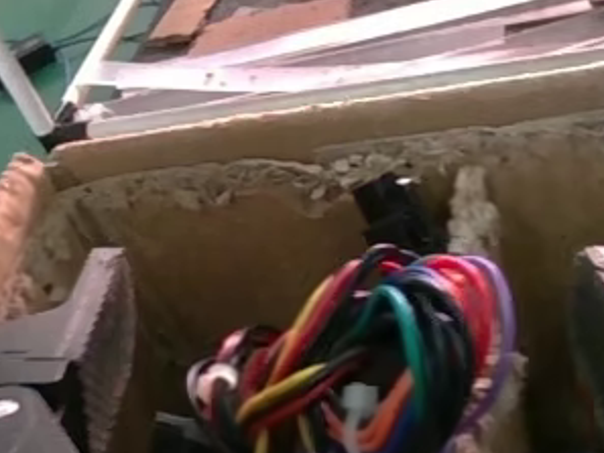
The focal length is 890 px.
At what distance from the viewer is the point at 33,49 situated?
8.836 ft

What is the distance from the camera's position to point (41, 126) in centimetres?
120.6

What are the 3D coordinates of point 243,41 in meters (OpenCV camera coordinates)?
(-0.092, -0.285, 1.375)

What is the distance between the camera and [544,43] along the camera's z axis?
1136 millimetres

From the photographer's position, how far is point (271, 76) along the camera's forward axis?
125.4cm

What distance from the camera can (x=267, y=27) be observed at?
138.1 cm

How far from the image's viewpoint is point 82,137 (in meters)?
1.210

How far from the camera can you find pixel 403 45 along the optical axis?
122.1 cm

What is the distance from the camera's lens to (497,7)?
4.028 feet

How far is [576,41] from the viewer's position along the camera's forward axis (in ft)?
3.685
